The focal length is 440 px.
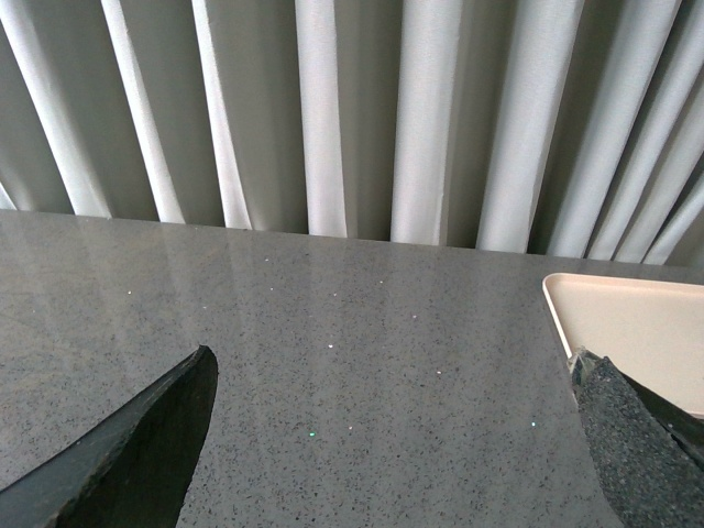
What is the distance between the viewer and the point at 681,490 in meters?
0.069

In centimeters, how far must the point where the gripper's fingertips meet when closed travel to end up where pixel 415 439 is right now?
29.9

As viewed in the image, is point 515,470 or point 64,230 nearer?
point 515,470

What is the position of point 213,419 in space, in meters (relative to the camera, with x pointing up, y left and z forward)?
(-0.131, 0.121, 0.385)

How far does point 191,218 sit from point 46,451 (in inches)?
17.15

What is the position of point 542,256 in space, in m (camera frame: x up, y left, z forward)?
(0.021, -0.283, 0.646)

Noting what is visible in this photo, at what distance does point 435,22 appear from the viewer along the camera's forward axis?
1.609 ft

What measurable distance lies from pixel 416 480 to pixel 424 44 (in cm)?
46.0

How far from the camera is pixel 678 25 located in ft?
1.516

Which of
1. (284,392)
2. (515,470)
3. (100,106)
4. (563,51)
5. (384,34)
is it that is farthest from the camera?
(100,106)

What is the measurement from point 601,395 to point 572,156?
23.00 inches

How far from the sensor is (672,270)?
61.7 centimetres

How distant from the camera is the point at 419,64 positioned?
523mm

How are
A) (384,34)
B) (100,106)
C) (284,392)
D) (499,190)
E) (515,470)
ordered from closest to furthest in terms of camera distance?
1. (515,470)
2. (284,392)
3. (384,34)
4. (499,190)
5. (100,106)

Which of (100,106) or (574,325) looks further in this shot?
(100,106)

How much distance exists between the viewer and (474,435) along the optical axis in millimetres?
377

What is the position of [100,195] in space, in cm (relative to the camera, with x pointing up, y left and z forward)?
(12.4, 41.1, 71.4)

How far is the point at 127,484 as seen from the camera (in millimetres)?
67

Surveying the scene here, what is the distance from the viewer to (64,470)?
0.208ft

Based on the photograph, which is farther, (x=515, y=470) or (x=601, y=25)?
(x=601, y=25)

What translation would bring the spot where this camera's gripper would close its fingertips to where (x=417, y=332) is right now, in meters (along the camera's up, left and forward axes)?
(-0.048, -0.065, 0.389)

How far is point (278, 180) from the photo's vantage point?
677 millimetres

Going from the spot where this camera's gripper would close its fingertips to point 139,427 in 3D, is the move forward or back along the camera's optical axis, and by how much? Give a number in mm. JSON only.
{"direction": "back", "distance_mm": 30}

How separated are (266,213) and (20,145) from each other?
1.334 ft

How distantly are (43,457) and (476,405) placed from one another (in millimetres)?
370

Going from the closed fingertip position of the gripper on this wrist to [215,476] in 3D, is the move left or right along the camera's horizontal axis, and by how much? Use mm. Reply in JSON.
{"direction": "left", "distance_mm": 115}

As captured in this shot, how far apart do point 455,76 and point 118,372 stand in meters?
0.497
